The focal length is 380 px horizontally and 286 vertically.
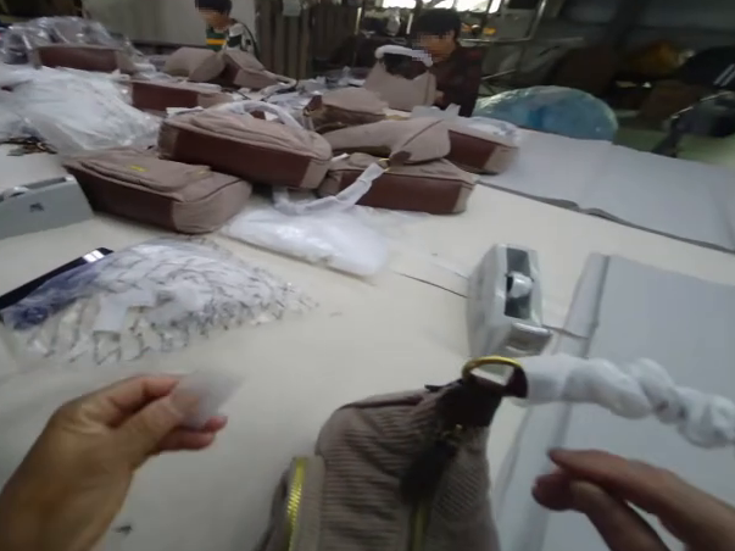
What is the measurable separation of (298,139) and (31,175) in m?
0.668

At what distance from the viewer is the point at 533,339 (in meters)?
0.475

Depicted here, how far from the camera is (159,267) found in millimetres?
460

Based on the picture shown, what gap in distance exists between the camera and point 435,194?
77.1 cm

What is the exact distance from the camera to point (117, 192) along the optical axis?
0.644 m

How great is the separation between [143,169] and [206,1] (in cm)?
205.0

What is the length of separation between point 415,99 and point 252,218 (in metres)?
1.207

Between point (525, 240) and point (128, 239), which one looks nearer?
point (128, 239)

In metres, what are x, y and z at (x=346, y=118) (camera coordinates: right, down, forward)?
(-0.046, -0.498, 0.839)

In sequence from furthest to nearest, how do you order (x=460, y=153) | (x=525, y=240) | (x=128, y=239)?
(x=460, y=153) → (x=525, y=240) → (x=128, y=239)

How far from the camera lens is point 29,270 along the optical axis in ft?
1.688

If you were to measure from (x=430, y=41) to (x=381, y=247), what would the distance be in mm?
1569

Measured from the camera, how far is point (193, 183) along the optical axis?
596 millimetres

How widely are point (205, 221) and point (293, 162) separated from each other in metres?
0.221

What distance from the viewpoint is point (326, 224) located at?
684 mm

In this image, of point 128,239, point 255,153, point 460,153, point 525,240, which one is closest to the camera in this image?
point 128,239

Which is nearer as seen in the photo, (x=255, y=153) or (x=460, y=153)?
(x=255, y=153)

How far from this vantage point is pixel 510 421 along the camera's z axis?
0.491 m

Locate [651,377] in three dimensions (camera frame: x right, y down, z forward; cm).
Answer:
(13.8, 6.3, 22.8)

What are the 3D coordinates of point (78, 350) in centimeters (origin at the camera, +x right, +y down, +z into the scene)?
(-33.2, 11.5, 43.6)

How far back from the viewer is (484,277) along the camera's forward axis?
0.578 meters

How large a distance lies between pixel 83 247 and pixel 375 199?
1.712 ft
